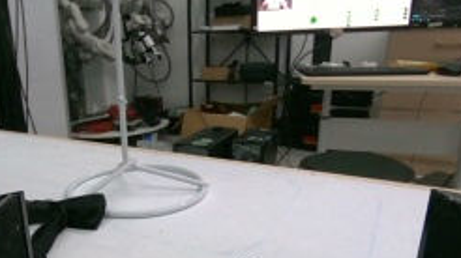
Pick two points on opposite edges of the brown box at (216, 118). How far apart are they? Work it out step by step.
Real size: about 61.4 cm
Edges: (183, 122), (272, 114)
Apparent size = sqrt((272 - 183)^2 + (122 - 114)^2) = 89 px
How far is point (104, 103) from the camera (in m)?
3.17
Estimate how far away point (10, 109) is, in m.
1.47
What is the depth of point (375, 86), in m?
1.32
